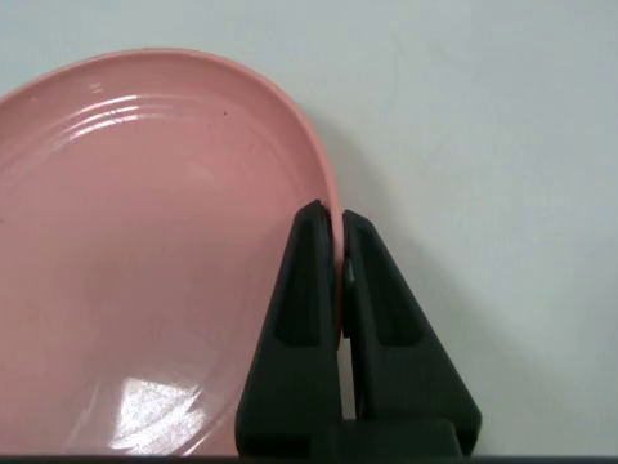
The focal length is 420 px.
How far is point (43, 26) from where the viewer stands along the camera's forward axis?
0.22 meters

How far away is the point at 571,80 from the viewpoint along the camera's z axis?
0.16 metres

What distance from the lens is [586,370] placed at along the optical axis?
0.11 metres

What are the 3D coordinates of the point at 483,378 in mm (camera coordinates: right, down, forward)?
(48, 41, 117)

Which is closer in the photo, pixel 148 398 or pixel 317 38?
pixel 148 398

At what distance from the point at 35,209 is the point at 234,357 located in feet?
0.32

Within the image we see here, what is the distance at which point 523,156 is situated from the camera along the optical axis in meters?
0.14

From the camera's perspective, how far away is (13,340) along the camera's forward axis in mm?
141

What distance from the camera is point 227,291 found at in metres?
0.14

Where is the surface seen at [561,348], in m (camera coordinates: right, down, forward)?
(0.070, 0.032, 0.117)

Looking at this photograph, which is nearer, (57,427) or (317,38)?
(57,427)

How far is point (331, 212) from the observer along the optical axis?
0.12m

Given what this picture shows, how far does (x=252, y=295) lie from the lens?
137 mm

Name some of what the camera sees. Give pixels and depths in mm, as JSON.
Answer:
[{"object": "pink plate", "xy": [101, 258], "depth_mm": 149}]

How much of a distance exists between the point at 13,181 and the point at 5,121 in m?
0.02

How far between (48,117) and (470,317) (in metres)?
0.17

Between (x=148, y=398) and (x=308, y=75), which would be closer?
(x=148, y=398)

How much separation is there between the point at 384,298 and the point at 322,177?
0.05 metres
